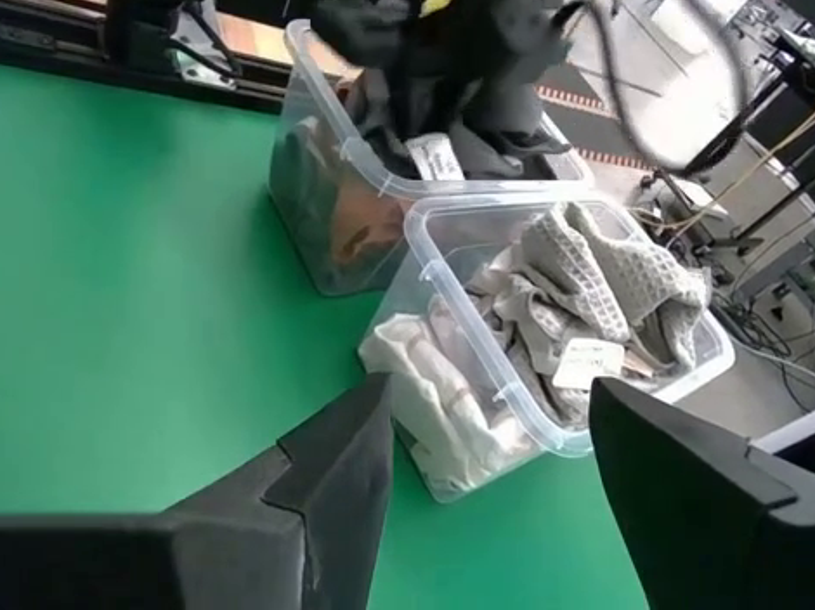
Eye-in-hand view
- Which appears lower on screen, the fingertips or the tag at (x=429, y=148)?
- The fingertips are lower in the picture.
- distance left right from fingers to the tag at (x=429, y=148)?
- Something like 0.7 in to the left.
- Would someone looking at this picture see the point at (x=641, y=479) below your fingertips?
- Yes.
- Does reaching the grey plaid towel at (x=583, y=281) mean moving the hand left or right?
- Right, judging by the image.
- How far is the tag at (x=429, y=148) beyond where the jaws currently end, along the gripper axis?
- Around 9.8 in forward.
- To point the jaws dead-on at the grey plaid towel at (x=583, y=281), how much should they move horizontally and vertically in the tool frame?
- It's 2.6 in to the right and 1.6 in down.
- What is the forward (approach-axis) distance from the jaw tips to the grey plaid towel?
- Roughly 7.5 in.
